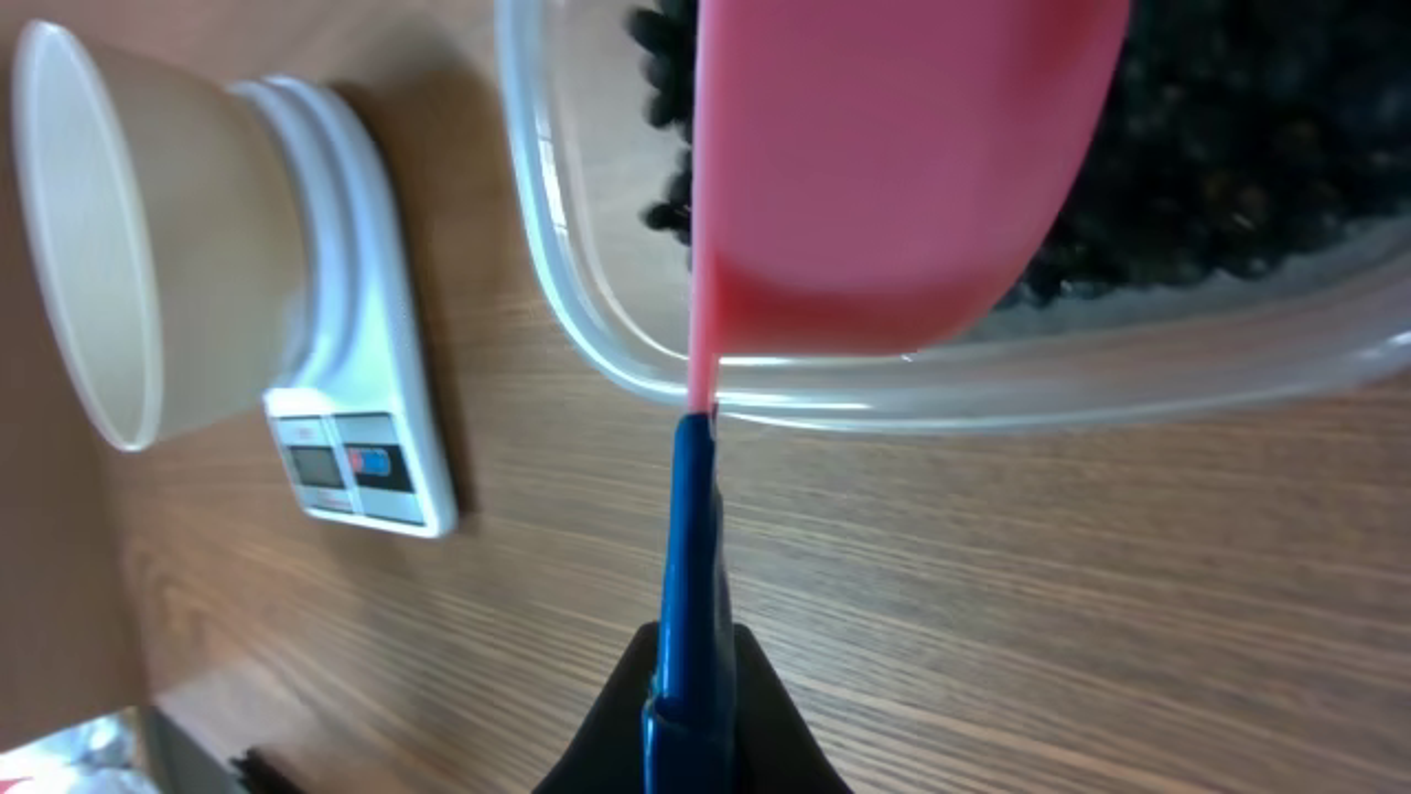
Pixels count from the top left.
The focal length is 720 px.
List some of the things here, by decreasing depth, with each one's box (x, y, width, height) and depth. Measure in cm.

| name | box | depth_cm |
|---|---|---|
| white kitchen scale | [231, 77, 225, 461] | 34.6 |
| white cup | [13, 22, 296, 428] | 24.1 |

